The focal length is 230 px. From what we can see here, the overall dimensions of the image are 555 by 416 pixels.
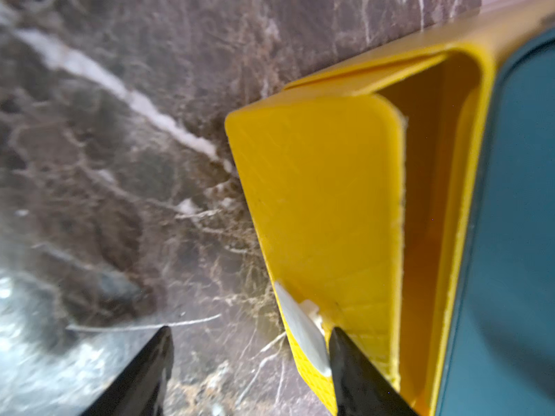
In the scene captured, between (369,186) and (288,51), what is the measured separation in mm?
84

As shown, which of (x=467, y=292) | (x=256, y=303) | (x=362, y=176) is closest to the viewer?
(x=362, y=176)

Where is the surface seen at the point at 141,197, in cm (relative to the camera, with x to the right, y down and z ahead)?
(-5.3, -0.4, 8.4)

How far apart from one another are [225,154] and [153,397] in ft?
0.279

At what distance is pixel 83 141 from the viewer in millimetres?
69

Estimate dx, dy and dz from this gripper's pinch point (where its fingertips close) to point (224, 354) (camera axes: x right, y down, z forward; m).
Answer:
(-0.020, 0.028, 0.037)

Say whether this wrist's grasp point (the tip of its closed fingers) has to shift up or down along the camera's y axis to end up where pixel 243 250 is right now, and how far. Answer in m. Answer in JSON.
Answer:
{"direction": "up", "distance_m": 0.029}

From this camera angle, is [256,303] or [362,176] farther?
[256,303]

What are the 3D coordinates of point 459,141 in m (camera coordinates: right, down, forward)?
(0.049, -0.017, 0.070)

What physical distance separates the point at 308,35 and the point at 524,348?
14.2 centimetres

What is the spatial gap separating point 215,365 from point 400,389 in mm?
103

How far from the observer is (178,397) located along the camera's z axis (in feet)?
0.384

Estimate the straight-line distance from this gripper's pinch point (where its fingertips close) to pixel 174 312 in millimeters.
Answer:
39

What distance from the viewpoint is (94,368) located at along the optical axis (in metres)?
0.086

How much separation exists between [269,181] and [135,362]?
72mm

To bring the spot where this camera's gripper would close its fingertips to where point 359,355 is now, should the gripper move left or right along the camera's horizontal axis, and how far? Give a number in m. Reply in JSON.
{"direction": "right", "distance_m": 0.038}

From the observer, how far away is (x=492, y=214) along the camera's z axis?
0.237 ft

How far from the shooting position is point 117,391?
0.058 m

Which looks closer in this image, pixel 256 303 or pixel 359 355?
pixel 359 355

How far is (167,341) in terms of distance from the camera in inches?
3.17

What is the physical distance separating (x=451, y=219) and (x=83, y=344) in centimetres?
13.7

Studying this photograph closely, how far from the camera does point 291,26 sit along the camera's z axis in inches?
4.40

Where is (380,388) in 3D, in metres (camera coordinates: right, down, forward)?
(0.028, 0.047, 0.069)

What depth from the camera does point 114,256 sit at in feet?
0.271

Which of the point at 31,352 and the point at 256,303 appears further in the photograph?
the point at 256,303

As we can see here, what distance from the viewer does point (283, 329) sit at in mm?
163

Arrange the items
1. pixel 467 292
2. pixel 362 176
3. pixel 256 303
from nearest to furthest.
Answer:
1. pixel 362 176
2. pixel 467 292
3. pixel 256 303
